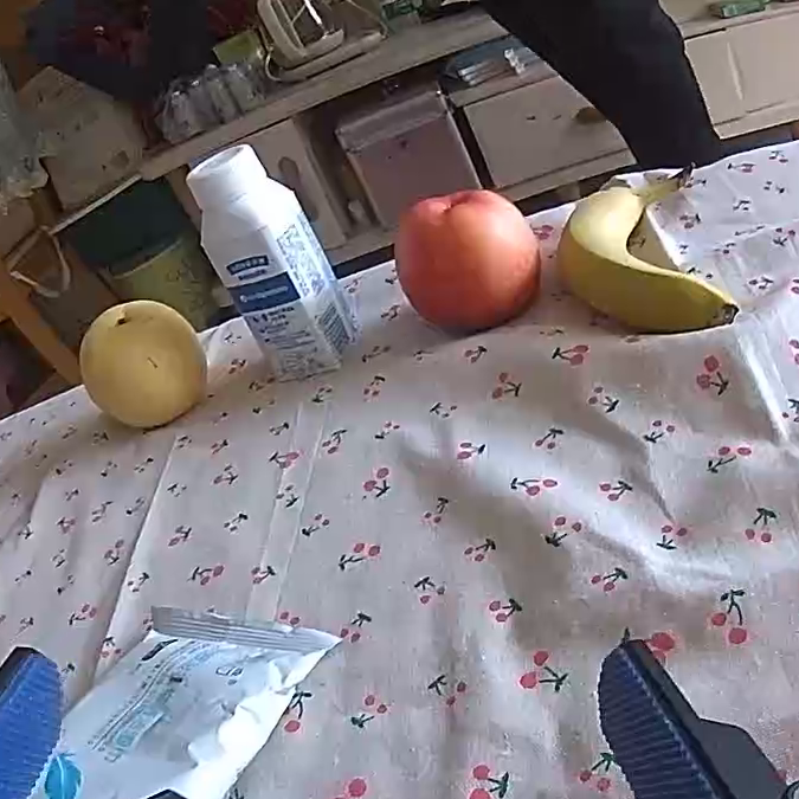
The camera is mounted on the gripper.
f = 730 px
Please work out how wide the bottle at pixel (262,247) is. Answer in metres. The bottle at pixel (262,247): about 0.06 metres.
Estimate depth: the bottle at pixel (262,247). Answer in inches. Close to 15 inches.
